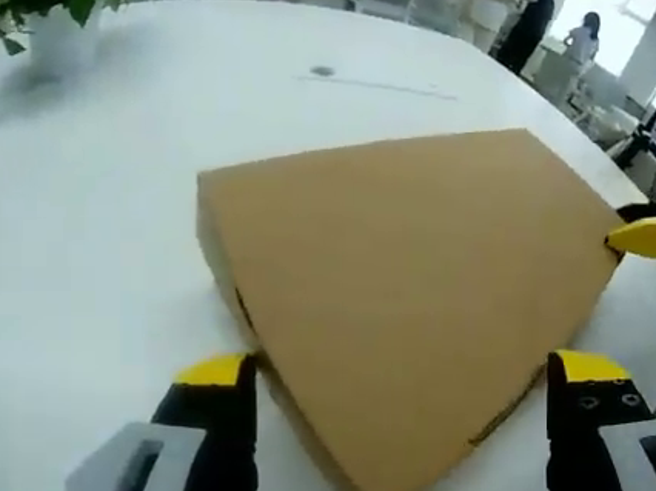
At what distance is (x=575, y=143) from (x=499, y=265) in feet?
2.125

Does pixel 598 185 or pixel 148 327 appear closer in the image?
pixel 148 327

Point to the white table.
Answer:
[70,233]

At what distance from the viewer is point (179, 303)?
19.9 centimetres

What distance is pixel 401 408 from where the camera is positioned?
0.093 m

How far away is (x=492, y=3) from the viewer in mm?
1911

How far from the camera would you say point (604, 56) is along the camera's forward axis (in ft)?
8.967

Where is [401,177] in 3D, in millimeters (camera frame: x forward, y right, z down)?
(167, 38, -36)

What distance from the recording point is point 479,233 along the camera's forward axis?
151 mm

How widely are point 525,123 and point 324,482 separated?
0.663 meters

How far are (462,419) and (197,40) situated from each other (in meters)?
0.652

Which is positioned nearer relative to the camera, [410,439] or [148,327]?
[410,439]

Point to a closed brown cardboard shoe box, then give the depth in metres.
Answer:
[405, 279], 0.125 metres

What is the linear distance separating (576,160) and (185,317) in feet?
2.179

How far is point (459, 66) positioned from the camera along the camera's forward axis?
0.675m

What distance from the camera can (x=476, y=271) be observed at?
0.442 ft

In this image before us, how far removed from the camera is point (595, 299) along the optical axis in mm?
134

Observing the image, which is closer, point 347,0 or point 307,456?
point 307,456

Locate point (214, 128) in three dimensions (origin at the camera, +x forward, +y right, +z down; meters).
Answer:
(0.320, -0.127, -0.120)
